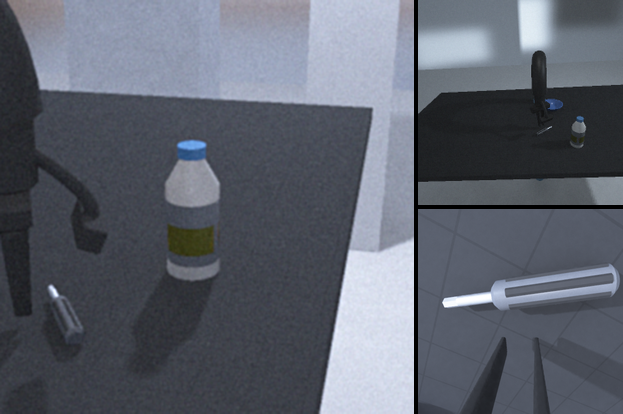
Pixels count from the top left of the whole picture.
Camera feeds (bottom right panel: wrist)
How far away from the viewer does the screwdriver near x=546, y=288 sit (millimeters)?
It's 71 mm away.

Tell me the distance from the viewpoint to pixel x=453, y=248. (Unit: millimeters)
About 91 mm from the camera.

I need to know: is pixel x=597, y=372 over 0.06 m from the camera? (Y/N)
Y

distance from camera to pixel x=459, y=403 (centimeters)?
It's roughly 16.3 cm from the lens.

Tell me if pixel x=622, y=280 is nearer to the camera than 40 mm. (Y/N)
N

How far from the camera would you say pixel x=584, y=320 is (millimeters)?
The depth is 97 mm.

